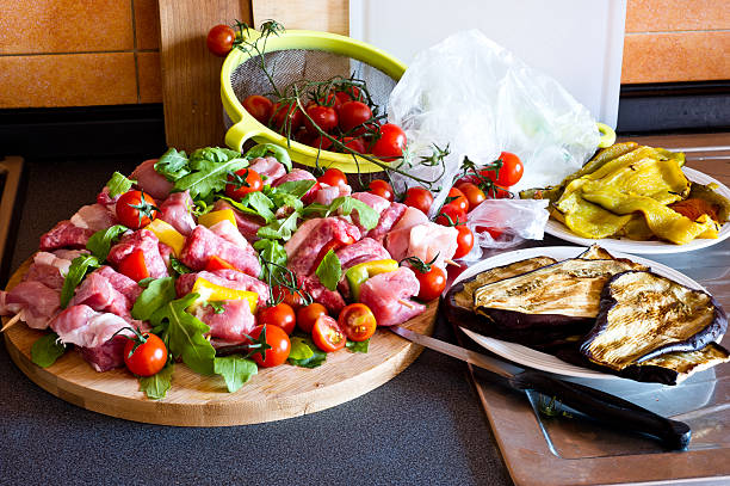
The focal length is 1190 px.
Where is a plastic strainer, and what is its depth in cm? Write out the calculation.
Position in the image: (302, 68)
Edge pixels: (223, 99), (404, 66)
Apparent size = sqrt((404 - 223)^2 + (99 - 66)^2) = 184 px
Physical size: about 17.5 cm
Distance from the camera = focal length * physical size / apparent size = 1190 * 17.5 / 184 = 113.2 cm
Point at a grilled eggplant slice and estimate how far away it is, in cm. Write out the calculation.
Position in the image: (650, 320)
Edge pixels: (588, 333), (722, 308)
Apparent size = sqrt((722 - 588)^2 + (333 - 308)^2) = 136 px
Physical size: about 8.8 cm
Distance from the camera = focal length * physical size / apparent size = 1190 * 8.8 / 136 = 77.0 cm
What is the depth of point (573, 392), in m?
0.744
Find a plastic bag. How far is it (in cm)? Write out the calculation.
Position in the image: (488, 114)
Edge pixels: (397, 85), (595, 145)
Apparent size = sqrt((595 - 397)^2 + (145 - 85)^2) = 207 px
Physical size: about 18.7 cm
Distance from the camera = focal length * physical size / apparent size = 1190 * 18.7 / 207 = 107.5 cm
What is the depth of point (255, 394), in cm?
75.9
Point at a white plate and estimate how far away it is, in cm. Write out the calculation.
Position in the image: (539, 356)
Edge pixels: (468, 334), (685, 275)
Apparent size = sqrt((685 - 468)^2 + (334 - 275)^2) = 225 px
Physical size: about 14.8 cm
Distance from the camera = focal length * physical size / apparent size = 1190 * 14.8 / 225 = 78.3 cm
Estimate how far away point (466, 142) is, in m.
1.020
